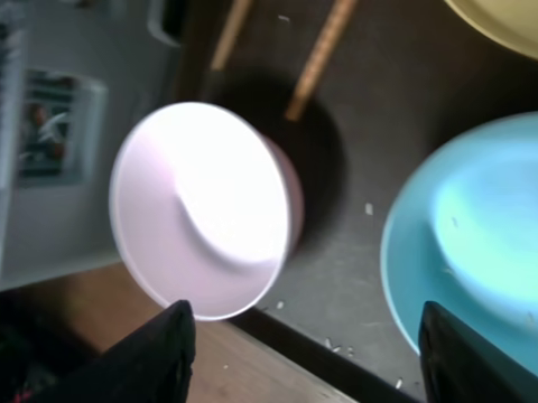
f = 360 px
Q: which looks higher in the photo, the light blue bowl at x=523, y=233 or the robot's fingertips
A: the light blue bowl at x=523, y=233
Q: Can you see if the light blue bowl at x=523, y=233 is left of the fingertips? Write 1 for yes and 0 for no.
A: 0
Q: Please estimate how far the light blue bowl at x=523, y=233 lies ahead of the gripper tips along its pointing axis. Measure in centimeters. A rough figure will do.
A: 8 centimeters
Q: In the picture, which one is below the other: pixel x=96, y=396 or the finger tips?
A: pixel x=96, y=396
